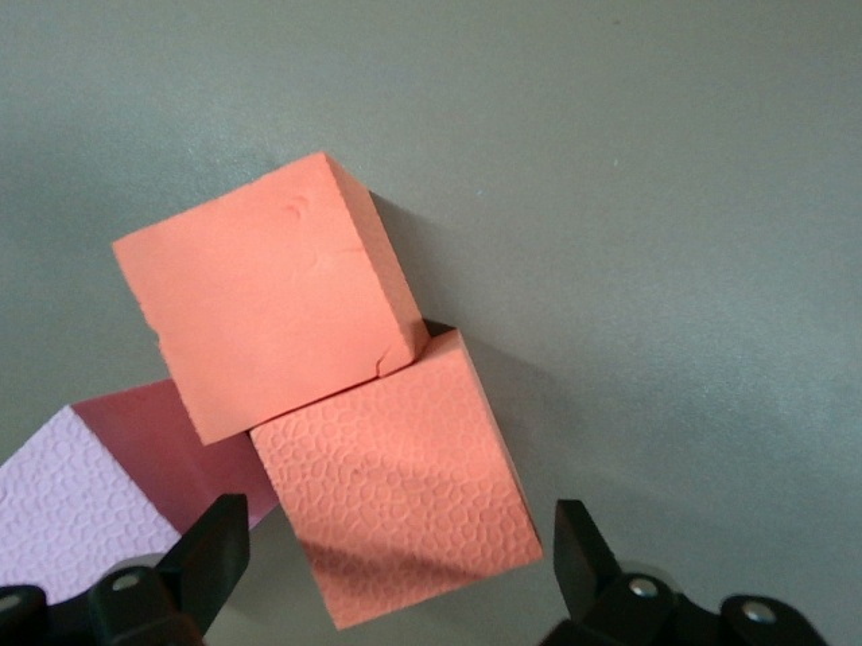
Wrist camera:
### Figure out the distance from the fingertips to the orange block at (393, 477).
Options: 1.9 centimetres | 0.9 centimetres | 4.0 centimetres | 0.4 centimetres
4.0 centimetres

### From the wrist cam's point of view, where is the pink block at (142, 423) relative to the gripper's aim, horizontally and vertically?
Options: right by 7.5 centimetres; down by 3.6 centimetres | left by 7.5 centimetres; up by 3.6 centimetres | left by 7.5 centimetres; down by 3.6 centimetres | right by 7.5 centimetres; up by 3.6 centimetres
left by 7.5 centimetres; up by 3.6 centimetres

### What is the depth value of the pink block at (142, 423)?
Options: 10.1 centimetres | 33.1 centimetres | 15.0 centimetres | 22.3 centimetres
15.0 centimetres

